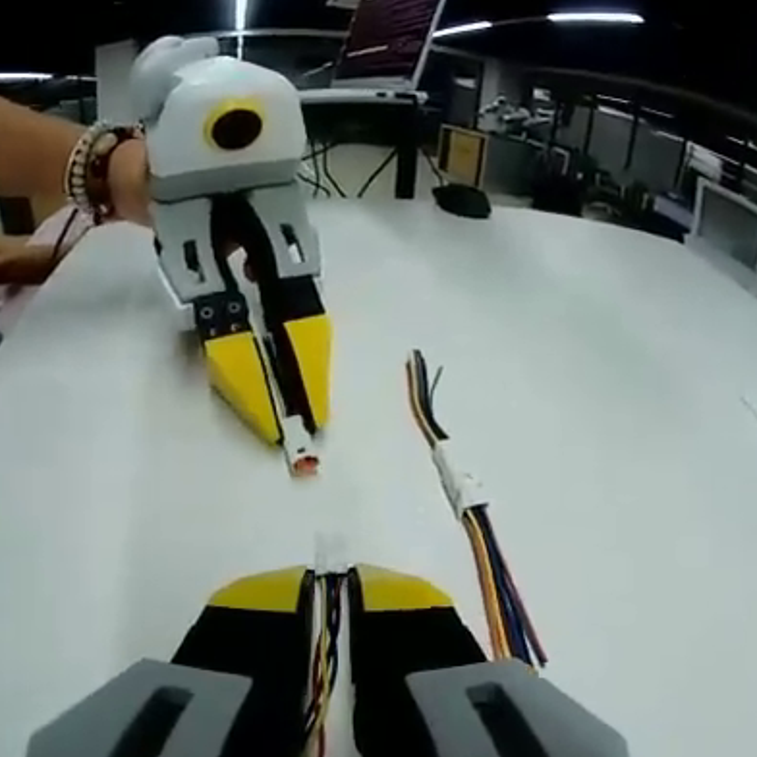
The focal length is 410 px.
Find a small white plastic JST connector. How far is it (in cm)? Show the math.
Position in the image: (296, 443)
Endpoints: (288, 418), (307, 473)
Span in pixels = √((307 - 288)² + (473 - 418)²) = 58 px
Physical span ≈ 2.4 cm
Distance from the camera = focal length · physical span / span in pixels = 410 · 2.4 / 58 = 17.0 cm
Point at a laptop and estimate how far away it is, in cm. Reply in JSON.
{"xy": [381, 60], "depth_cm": 45.5}
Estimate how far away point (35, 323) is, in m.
0.255
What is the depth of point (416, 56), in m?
0.374
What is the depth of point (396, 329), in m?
0.247
